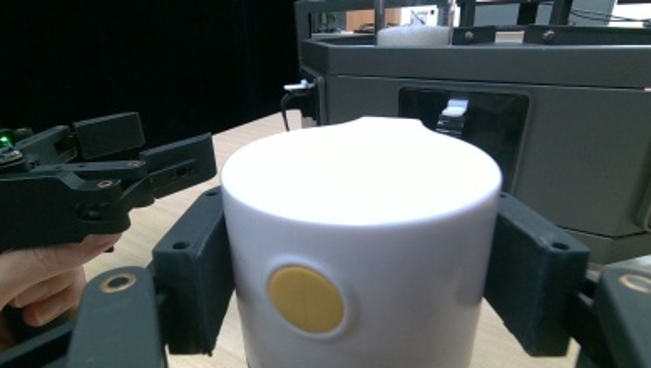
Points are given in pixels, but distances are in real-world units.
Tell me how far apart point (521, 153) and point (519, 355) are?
12.2cm

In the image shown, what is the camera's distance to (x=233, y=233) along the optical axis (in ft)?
0.244

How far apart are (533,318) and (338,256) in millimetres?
45

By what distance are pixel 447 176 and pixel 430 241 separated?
0.67 inches

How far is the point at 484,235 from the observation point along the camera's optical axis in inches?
2.79

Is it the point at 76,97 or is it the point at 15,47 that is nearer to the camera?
the point at 15,47

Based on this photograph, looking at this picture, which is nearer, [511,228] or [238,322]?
[511,228]

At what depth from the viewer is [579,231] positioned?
0.237m

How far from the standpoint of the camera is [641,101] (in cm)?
20.0

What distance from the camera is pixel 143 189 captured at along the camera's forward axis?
0.179 m

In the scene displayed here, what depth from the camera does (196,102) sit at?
4.987 ft

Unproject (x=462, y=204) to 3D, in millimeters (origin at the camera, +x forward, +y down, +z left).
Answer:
(63, 4, -24)

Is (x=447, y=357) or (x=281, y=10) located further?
(x=281, y=10)

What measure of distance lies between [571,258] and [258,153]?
0.224 feet

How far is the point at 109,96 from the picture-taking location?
1189mm

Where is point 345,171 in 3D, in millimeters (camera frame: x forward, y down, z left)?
(75, -3, -4)

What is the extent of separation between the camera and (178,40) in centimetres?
140.2

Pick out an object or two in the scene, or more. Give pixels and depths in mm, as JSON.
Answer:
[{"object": "white container", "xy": [358, 193], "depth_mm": 67}]
